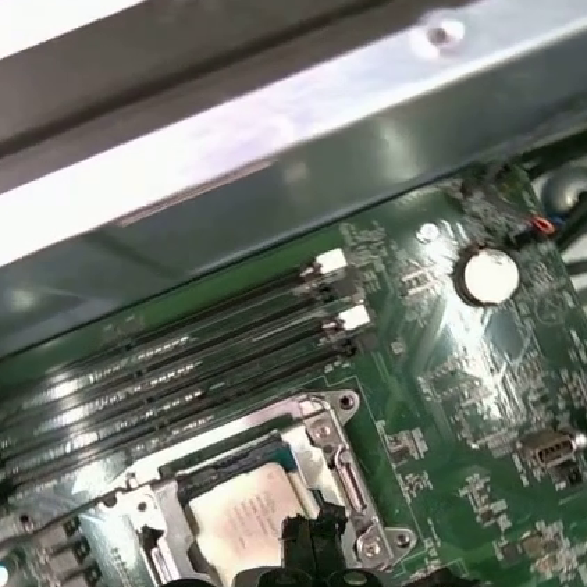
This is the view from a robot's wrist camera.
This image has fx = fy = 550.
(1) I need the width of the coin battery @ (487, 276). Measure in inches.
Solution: 1.0 inches
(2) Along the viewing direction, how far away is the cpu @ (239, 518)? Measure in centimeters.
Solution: 19.8 centimeters
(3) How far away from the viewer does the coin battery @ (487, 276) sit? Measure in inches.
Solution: 8.0 inches
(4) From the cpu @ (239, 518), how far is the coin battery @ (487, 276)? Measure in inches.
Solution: 5.0 inches
